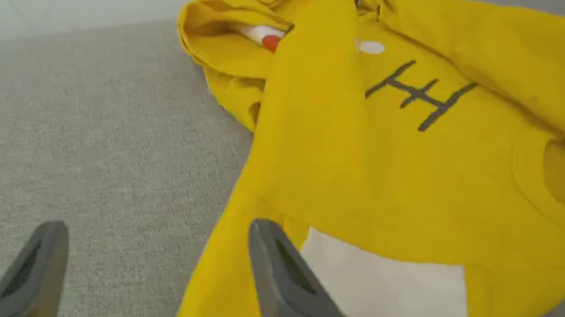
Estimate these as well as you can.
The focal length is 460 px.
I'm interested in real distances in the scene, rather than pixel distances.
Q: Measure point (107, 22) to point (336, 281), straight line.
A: 16.0 inches
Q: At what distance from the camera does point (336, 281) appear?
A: 6.9 inches
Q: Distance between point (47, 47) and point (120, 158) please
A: 6.0 inches
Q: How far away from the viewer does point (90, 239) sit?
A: 7.4 inches
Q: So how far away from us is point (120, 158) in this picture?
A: 8.9 inches
